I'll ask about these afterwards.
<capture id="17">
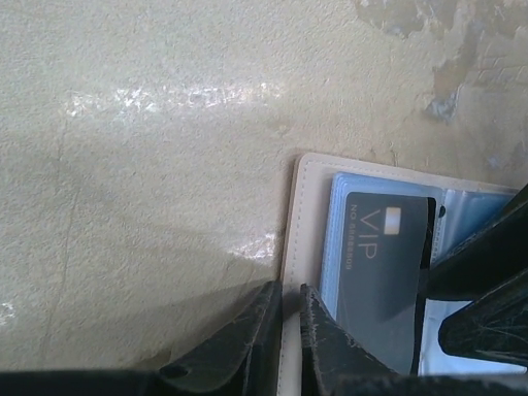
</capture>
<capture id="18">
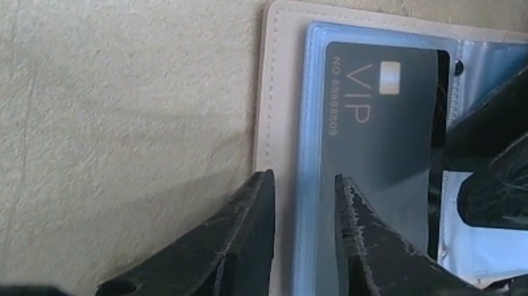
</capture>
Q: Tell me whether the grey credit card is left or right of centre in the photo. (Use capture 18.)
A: Right
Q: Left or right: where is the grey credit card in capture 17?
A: Right
